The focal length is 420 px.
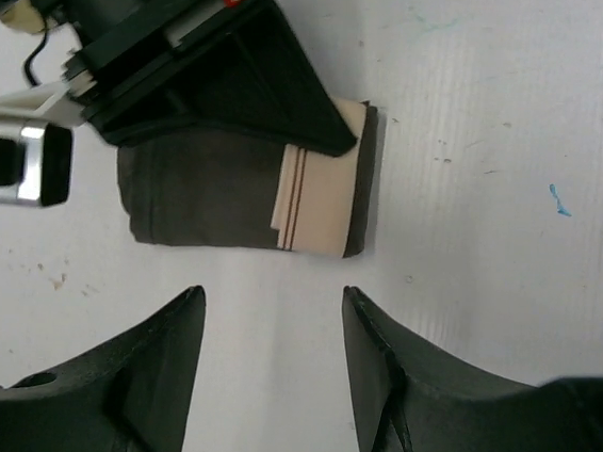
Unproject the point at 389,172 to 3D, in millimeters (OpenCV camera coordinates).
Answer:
(48, -29, 227)

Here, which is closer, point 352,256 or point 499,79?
point 499,79

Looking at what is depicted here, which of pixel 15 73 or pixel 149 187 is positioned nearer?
pixel 149 187

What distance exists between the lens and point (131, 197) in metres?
0.30

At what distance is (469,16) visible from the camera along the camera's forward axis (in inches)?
8.16

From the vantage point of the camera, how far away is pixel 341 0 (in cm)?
24.0

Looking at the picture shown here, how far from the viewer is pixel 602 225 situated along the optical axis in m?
0.18

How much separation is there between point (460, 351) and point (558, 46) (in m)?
0.15

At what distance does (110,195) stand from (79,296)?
97mm

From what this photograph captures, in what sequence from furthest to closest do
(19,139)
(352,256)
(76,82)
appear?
(352,256), (19,139), (76,82)

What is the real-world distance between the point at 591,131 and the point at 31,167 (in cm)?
25.4

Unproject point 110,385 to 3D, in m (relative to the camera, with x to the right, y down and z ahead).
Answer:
(-0.032, 0.027, 0.068)

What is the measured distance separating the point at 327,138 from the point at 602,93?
0.12 meters

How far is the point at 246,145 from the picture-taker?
25.1cm

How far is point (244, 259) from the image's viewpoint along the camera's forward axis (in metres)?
0.27

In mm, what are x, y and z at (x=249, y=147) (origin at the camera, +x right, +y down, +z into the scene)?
(-31, -47, 250)

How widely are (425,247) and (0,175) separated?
0.20 metres

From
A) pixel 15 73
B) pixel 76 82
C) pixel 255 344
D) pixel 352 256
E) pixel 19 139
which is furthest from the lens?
pixel 15 73

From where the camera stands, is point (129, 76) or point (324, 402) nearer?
point (129, 76)

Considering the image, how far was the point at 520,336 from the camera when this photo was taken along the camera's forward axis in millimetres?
197

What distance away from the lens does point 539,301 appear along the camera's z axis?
0.19m

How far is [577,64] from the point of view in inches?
7.32

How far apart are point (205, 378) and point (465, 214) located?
8.06 inches
